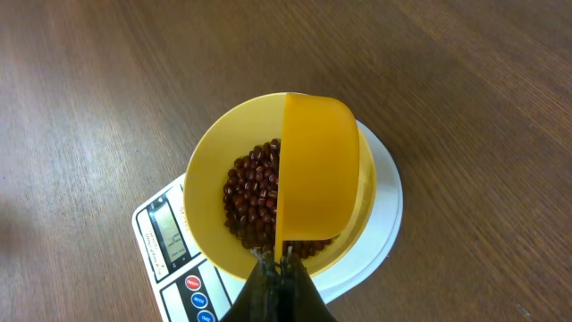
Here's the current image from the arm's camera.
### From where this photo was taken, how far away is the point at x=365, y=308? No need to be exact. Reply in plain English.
The point at x=365, y=308 sits 8 inches from the camera.

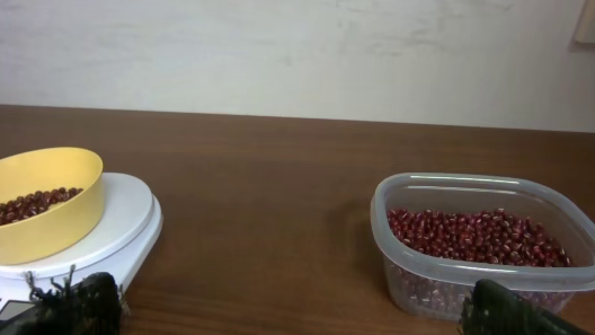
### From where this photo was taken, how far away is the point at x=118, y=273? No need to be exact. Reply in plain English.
The point at x=118, y=273 sits 12 inches from the camera.

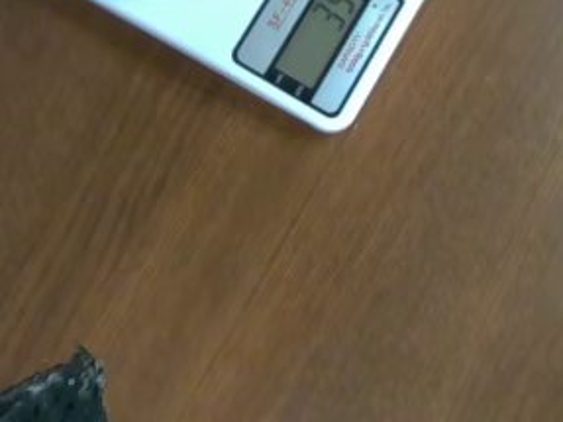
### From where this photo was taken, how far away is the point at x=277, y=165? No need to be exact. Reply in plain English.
The point at x=277, y=165 sits 12 inches from the camera.

